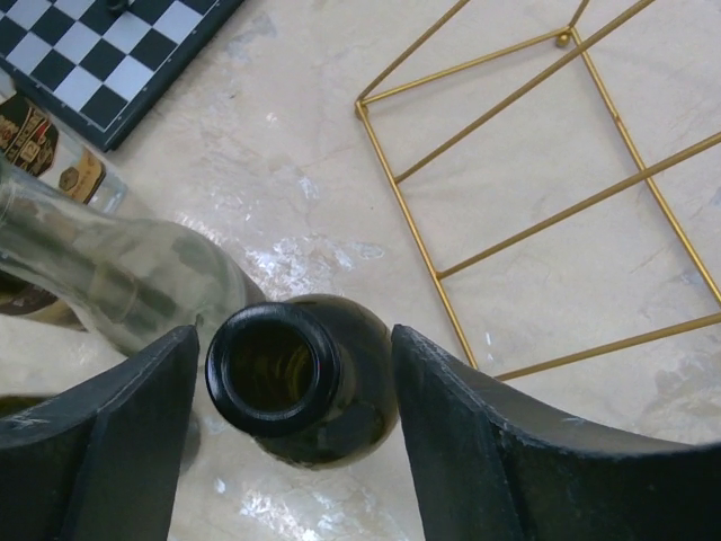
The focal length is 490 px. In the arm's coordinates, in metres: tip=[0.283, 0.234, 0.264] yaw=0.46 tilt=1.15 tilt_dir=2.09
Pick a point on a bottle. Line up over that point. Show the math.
Bottle: at (300, 377)
Where the gripper would land: (291, 363)
Gap right in the picture ~ 0.007 m
Gap up in the picture ~ -0.009 m
Picture right, in the arm's axes = (cos(yaw), sin(yaw)) = (cos(0.46), sin(0.46)) = (0.896, 0.444)
Picture up, in the arm's axes = (-sin(yaw), cos(yaw)) = (-0.444, 0.896)
Move = gap right * picture right + gap up * picture up = 0.007 * (0.896, 0.444) + (-0.009) * (-0.444, 0.896) = (0.010, -0.005) m
Goal = tip + move = (0.283, 0.234) + (0.010, -0.005) = (0.293, 0.229) m
Length of the move = sqrt(0.010**2 + (-0.005)**2) = 0.011 m
Lined up before moving (within 0.02 m)? 0.011 < 0.02, so yes
